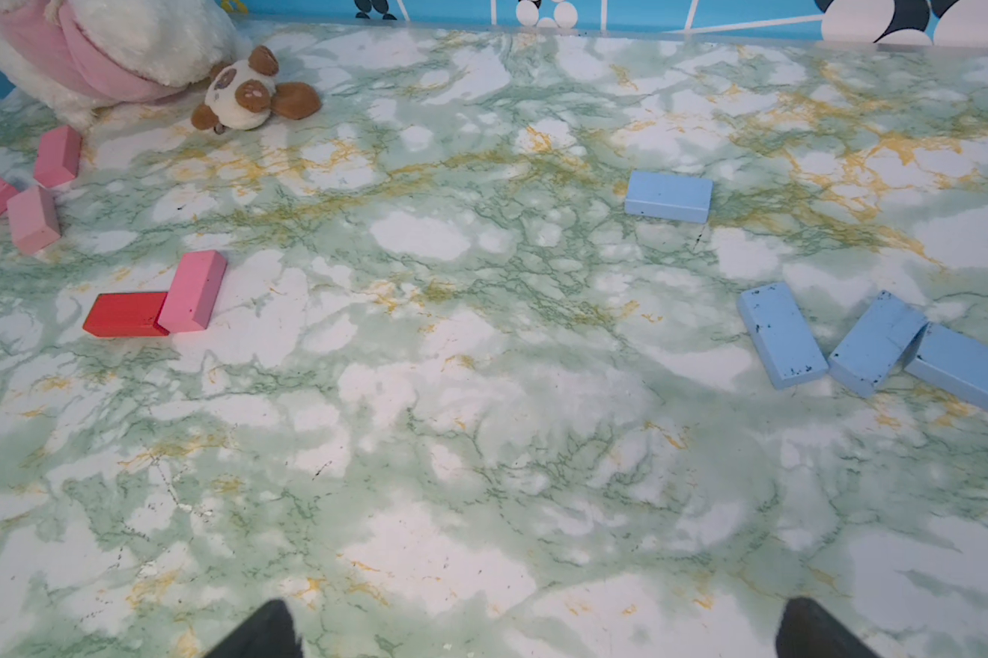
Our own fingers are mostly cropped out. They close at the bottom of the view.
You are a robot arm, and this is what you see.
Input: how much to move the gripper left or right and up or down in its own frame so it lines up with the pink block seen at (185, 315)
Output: Move the gripper 25.1 centimeters left and 6.0 centimeters down.
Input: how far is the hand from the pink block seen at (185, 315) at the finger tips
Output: I'd put it at 37.4 centimeters.
